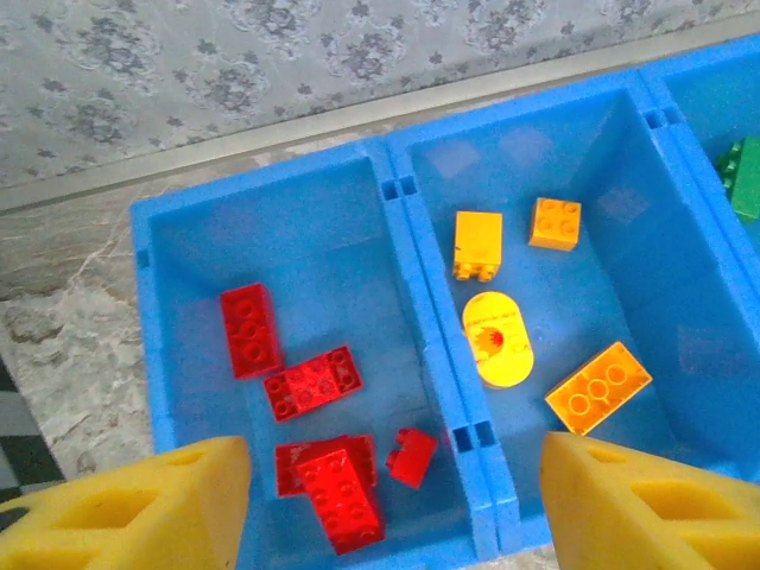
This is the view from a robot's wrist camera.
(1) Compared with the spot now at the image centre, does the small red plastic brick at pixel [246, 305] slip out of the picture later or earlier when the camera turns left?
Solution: later
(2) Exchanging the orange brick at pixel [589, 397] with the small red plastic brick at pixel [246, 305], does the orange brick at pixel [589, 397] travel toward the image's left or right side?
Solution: left
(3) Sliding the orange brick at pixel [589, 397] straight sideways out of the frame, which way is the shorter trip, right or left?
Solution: right
